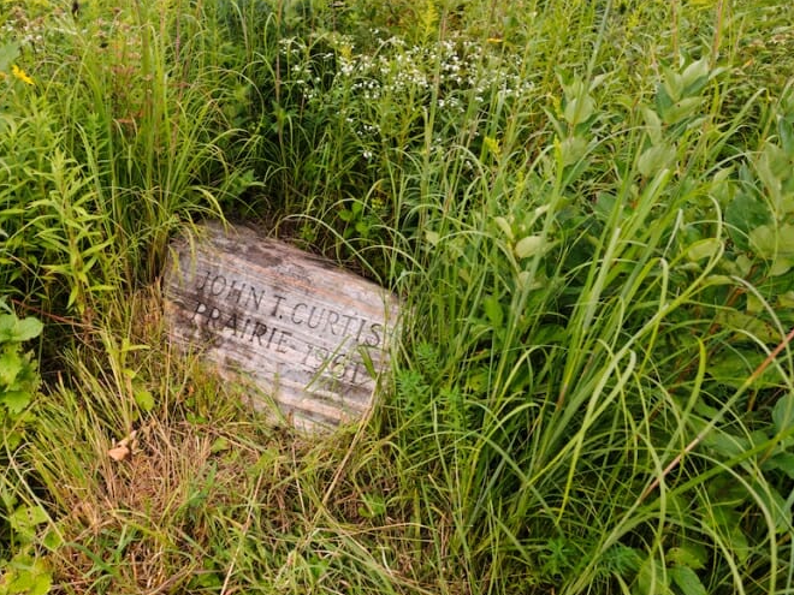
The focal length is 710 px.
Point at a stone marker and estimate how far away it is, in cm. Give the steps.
Location: (279, 322)
Edge pixels: (169, 256), (375, 379)
Apparent span = sqrt((375 - 169)^2 + (379 - 256)^2) = 240 px
Physical span: about 53.0 cm
Depth = focal length * physical span / apparent span = 710 * 53.0 / 240 = 156.8 cm
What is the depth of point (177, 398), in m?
1.406
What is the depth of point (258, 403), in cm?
143.3
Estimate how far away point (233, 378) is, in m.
1.471
